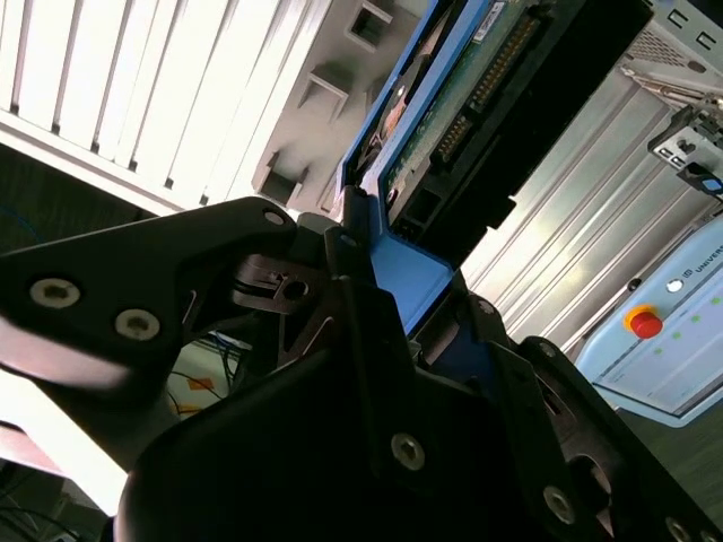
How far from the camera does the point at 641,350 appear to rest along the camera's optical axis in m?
0.529

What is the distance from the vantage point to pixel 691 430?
1.860 m

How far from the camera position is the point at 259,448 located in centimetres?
6.3

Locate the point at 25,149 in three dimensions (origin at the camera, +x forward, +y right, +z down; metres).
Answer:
(0.455, -0.346, -0.123)

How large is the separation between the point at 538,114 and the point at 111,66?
0.439m

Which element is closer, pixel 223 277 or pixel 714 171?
pixel 223 277

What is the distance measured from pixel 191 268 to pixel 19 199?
1.667 m

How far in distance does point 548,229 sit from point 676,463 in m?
2.093

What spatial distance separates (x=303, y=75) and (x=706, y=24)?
30.1 cm

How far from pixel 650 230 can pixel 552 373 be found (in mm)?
464

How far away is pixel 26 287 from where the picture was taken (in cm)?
6.6

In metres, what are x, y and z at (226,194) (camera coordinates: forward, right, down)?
(0.480, -0.144, -0.080)

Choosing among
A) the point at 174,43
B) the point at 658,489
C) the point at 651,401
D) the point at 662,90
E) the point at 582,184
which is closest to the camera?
the point at 658,489

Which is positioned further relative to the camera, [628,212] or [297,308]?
[628,212]

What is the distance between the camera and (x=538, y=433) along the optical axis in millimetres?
85

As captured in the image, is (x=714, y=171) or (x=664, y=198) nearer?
(x=714, y=171)

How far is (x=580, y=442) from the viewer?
10.6 cm

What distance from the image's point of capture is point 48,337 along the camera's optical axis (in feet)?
0.203

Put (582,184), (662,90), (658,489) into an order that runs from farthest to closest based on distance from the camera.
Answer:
(582,184) > (662,90) > (658,489)

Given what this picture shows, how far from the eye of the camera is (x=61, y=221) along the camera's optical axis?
1411 mm

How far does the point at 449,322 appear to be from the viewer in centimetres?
13.1

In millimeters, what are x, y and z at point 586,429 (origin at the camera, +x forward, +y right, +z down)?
(105, 54, 38)

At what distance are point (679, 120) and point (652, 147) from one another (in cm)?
2.3
